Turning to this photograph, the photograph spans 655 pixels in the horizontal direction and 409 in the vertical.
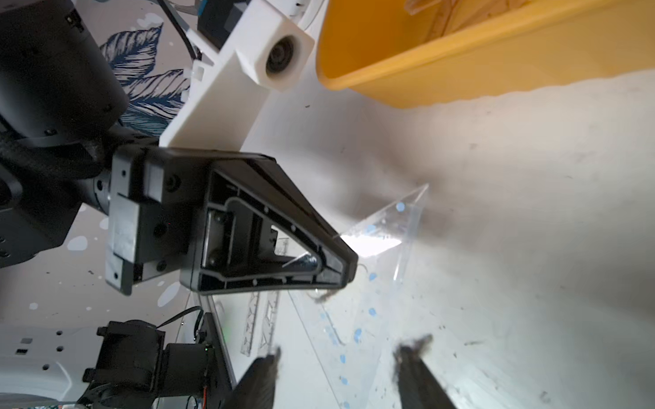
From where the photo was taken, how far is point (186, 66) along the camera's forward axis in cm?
62.4

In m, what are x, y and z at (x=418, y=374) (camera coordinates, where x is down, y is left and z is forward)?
(0.045, -0.026, 0.085)

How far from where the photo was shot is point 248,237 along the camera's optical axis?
0.14 metres

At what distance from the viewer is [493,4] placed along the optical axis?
0.568 feet

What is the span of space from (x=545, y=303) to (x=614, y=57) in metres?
0.09

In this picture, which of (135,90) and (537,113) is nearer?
(537,113)

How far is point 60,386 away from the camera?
0.31 meters

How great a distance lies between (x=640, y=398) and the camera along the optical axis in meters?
0.10

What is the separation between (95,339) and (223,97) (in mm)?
370

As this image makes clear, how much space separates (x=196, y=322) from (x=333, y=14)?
1.811 feet

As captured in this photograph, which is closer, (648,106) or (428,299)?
(648,106)

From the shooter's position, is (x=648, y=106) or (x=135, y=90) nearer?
(x=648, y=106)

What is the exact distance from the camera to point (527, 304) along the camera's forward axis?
129 millimetres

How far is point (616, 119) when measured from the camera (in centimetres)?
11.6

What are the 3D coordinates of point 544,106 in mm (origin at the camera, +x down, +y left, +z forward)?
(-44, -103, 140)

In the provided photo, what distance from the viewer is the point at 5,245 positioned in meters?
0.17

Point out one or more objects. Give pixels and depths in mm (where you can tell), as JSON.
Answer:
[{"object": "yellow storage box", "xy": [506, 61], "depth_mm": 124}, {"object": "clear triangular set square", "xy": [371, 293]}]

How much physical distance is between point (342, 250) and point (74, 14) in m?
0.16
